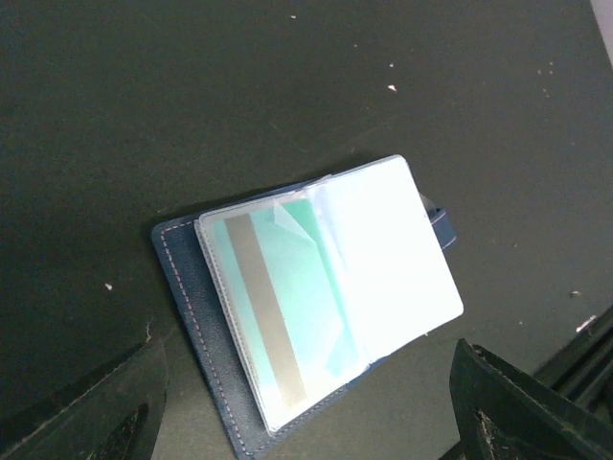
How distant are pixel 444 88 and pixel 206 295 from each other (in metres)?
0.242

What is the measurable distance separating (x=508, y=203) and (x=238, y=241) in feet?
0.803

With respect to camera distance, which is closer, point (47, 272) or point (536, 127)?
point (47, 272)

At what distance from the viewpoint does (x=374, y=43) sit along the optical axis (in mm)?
253

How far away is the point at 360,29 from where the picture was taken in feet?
0.814

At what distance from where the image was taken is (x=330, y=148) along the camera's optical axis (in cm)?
21.3

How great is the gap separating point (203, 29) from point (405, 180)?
5.15 inches

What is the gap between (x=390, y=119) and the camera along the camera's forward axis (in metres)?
0.246

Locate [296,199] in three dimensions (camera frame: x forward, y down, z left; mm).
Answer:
(181, -16, 5)

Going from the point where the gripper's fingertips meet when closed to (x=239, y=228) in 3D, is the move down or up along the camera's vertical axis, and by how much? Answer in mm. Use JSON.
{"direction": "up", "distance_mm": 35}

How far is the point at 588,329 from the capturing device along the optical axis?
0.342m

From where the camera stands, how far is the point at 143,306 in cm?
14.5

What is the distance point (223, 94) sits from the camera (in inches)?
7.18

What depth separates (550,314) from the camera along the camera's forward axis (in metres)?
0.309

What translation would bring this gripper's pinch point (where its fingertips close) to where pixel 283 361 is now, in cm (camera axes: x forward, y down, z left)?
(6.5, 2.2, 1.1)

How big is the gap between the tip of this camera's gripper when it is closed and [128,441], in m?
0.044

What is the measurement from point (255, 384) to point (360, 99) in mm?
175

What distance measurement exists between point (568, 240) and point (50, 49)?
1.353ft

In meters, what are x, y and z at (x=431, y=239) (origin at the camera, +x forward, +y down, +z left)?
(0.212, 0.003, -0.070)

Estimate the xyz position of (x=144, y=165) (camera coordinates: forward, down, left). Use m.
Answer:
(0.155, -0.028, 0.068)

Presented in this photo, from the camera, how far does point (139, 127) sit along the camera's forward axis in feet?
0.516

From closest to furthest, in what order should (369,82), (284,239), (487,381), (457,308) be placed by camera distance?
(487,381) < (284,239) < (457,308) < (369,82)

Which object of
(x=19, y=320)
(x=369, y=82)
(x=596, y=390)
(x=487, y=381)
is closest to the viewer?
(x=487, y=381)

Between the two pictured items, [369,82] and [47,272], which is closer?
[47,272]

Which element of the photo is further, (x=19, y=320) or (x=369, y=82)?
(x=369, y=82)

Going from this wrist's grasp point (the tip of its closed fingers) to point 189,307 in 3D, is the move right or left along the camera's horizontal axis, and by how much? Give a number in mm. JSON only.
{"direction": "left", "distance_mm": 48}

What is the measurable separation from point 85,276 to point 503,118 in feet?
1.119
